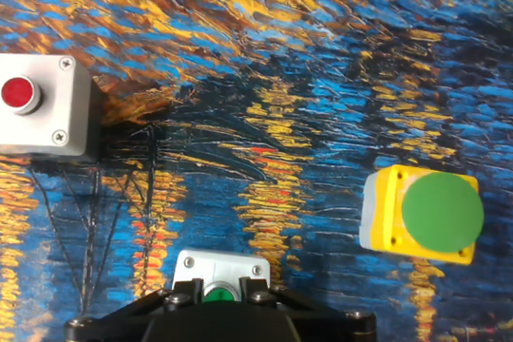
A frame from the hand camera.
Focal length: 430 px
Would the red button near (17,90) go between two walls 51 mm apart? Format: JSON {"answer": true}
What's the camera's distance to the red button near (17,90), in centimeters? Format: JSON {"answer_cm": 32.5}
